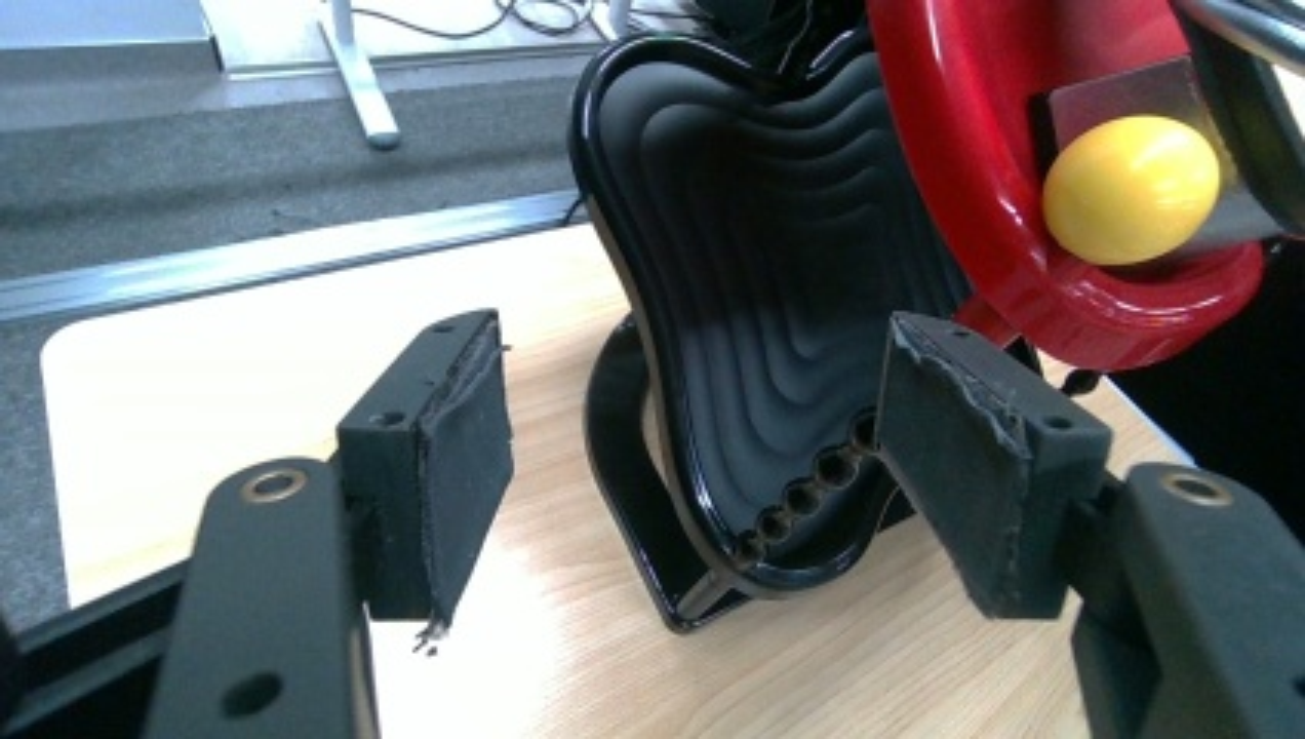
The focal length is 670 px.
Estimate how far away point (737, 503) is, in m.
0.332
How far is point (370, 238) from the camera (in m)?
1.314
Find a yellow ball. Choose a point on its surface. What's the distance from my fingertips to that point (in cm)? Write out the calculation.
Where the fingertips would meet: pixel (682, 340), depth ≈ 10.8 cm
Yellow ball: pixel (1131, 192), depth ≈ 13.5 cm
Ahead = object depth − fingertip depth = 13.5 − 10.8 = 2.7 cm
Right of the fingertips ≈ 9.3 cm
Down from the fingertips ≈ -3.2 cm
Total distance = √(ahead² + right² + down²) = √(2.7² + 9.3² + (-3.2)²) = 10.2 cm
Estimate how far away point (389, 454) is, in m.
0.074
